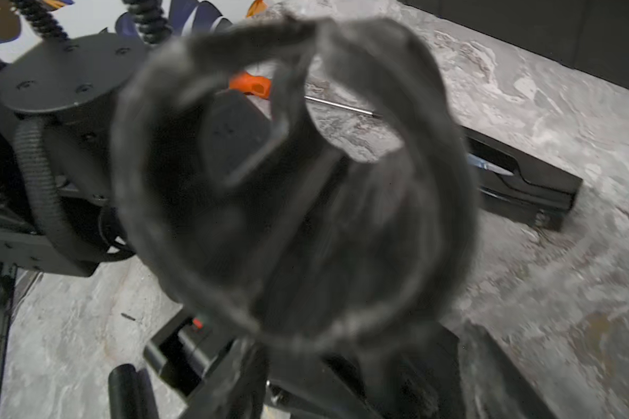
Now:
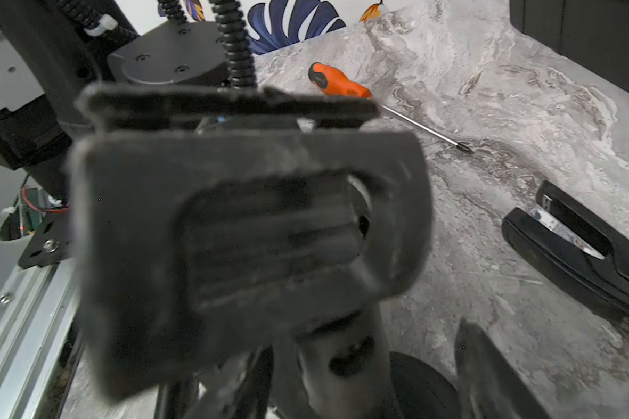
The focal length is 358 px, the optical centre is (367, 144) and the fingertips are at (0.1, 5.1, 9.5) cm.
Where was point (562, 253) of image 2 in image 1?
[481, 179]
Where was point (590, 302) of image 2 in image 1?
[509, 213]
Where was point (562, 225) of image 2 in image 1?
[475, 157]
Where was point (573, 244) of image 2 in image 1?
[488, 169]
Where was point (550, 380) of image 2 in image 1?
[494, 285]
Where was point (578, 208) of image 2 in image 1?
[485, 139]
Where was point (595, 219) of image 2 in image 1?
[499, 144]
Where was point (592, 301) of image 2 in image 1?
[510, 211]
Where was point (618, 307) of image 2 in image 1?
[532, 208]
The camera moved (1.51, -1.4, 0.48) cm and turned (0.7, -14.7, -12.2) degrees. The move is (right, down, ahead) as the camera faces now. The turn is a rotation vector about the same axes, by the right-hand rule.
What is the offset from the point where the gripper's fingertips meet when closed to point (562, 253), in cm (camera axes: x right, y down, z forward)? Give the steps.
Match in image 1: (481, 179)
Lens distortion: small, but non-square pixels can throw off triangulation
Depth: about 22.8 cm
Right of the camera: about 12.4 cm
Down from the camera: about 6.5 cm
Offset = (right, down, depth) - fingertips = (12.4, 6.5, 22.8) - (0.1, 5.1, 9.5) = (12.3, 1.4, 13.3) cm
Between the fingers? no
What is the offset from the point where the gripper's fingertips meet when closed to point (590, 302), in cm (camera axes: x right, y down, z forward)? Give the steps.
Match in image 1: (509, 213)
Lens distortion: small, but non-square pixels can throw off triangulation
Depth: about 22.0 cm
Right of the camera: about 13.8 cm
Down from the camera: about 9.1 cm
Offset = (right, down, depth) - fingertips = (13.8, 9.1, 22.0) - (0.1, 5.1, 9.5) = (13.7, 4.0, 12.5) cm
Between the fingers? no
